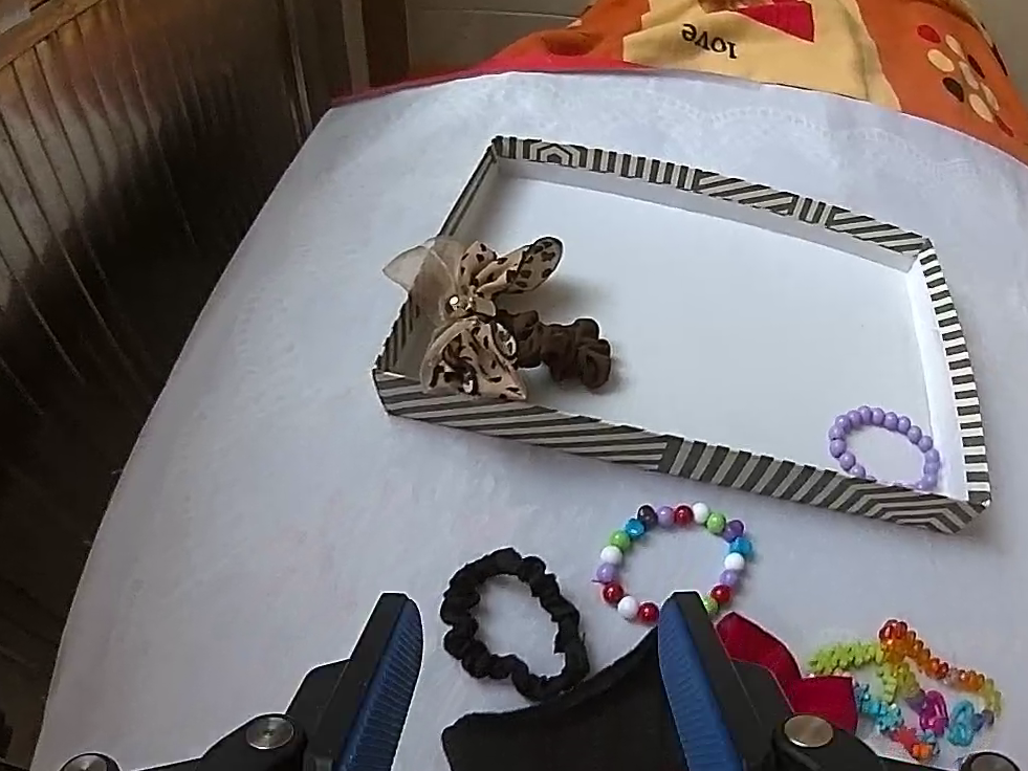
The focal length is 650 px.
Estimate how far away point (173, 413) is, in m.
0.327
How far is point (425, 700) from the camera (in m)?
0.254
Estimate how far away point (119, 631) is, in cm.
25.5
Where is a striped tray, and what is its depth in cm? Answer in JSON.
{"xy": [812, 484], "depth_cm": 29.7}
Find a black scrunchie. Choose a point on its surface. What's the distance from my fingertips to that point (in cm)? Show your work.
Where the fingertips would meet: at (540, 611), depth ≈ 13.1 cm
Black scrunchie: at (468, 650), depth ≈ 25.9 cm
Forward = object depth − fingertip depth = 25.9 − 13.1 = 12.8 cm
Right of the fingertips ≈ -3.0 cm
Down from the fingertips ≈ 5.1 cm
Total distance = √(forward² + right² + down²) = √(12.8² + (-3.0)² + 5.1²) = 14.1 cm
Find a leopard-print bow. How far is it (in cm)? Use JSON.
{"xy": [457, 281], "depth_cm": 33.3}
